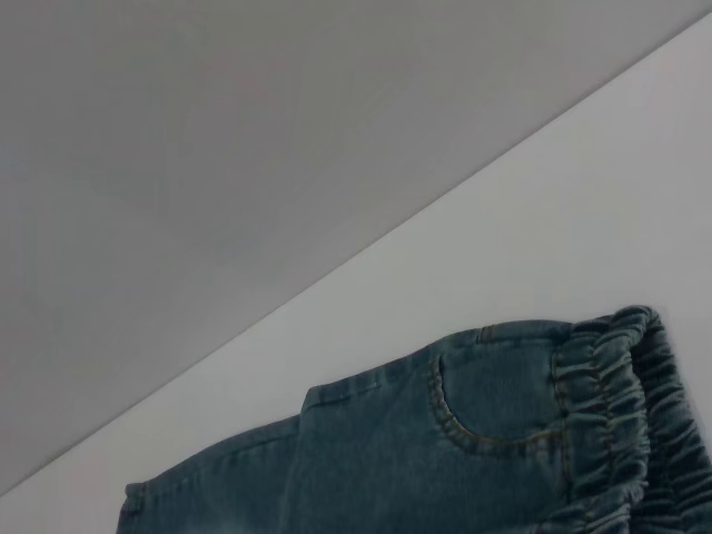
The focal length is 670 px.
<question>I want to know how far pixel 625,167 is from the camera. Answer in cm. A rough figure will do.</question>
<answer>39 cm.</answer>
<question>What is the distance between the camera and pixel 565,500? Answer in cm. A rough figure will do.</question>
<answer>30 cm.</answer>
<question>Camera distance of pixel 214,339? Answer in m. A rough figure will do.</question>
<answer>0.63 m.</answer>
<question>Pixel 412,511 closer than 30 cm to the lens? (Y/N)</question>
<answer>N.</answer>
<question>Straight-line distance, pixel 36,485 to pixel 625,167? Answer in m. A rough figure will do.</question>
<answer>0.77 m.</answer>
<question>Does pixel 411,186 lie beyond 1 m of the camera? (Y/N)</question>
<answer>N.</answer>
